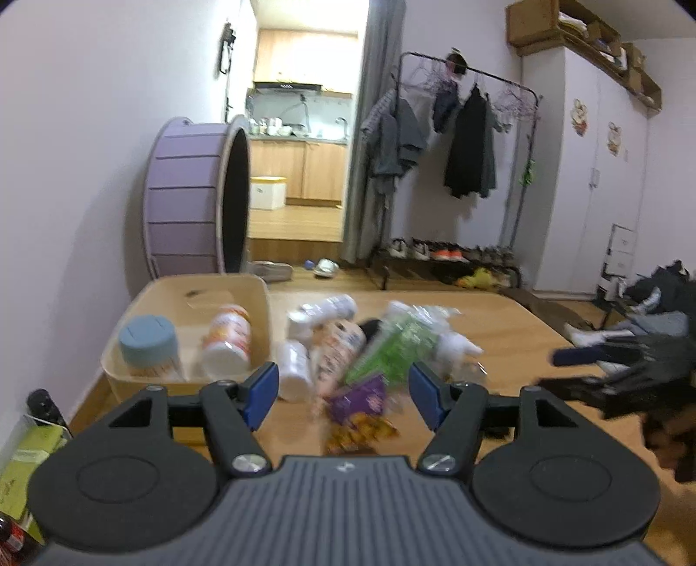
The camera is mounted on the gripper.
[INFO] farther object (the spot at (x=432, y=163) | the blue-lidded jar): The spot at (x=432, y=163).
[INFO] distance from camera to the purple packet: 9.9 inches.
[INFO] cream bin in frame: Yes.
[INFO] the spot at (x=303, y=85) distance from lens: 124.3 inches.
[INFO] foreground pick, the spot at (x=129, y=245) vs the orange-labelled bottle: The orange-labelled bottle.
